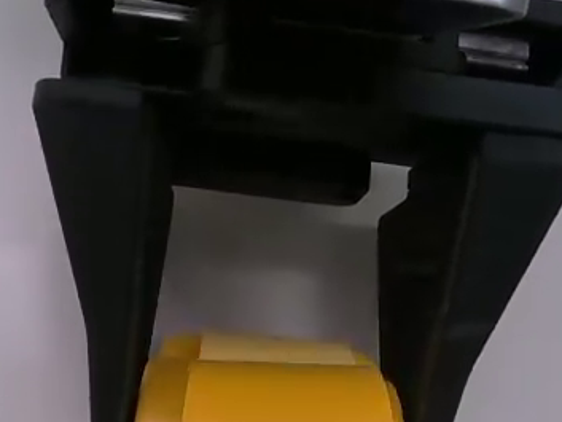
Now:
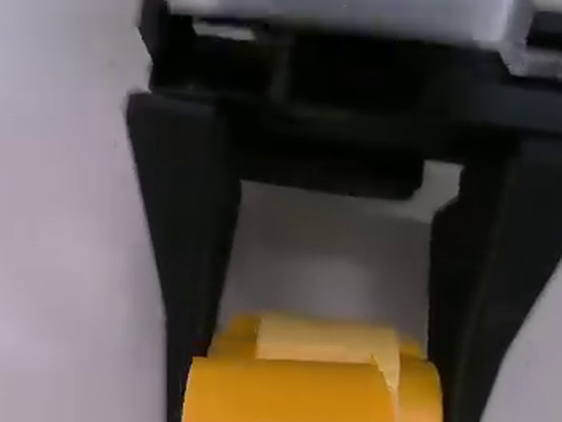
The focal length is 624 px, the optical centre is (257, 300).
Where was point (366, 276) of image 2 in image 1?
[309, 289]
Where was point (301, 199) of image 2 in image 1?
[236, 207]
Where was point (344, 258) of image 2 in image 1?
[284, 270]
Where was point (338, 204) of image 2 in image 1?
[276, 212]
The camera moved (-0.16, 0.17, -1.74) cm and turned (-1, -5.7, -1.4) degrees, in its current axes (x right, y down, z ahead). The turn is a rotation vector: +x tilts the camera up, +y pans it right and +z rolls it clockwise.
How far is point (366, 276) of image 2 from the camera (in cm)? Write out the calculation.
In image 1: (309, 289)
Lens distortion: small
Without the rotation = (309, 289) rotated by (1, 5.7, 1.4) degrees = (373, 280)
Parallax in x = 373 - 366 = 7 px, too small to triangulate
Estimated depth ≈ 19.2 cm
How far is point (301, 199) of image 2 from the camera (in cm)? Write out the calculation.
In image 1: (236, 207)
Lens distortion: small
Without the rotation = (236, 207) rotated by (1, 5.7, 1.4) degrees = (301, 196)
Parallax in y = 196 - 199 = -3 px, too small to triangulate
Estimated depth ≈ 20.3 cm
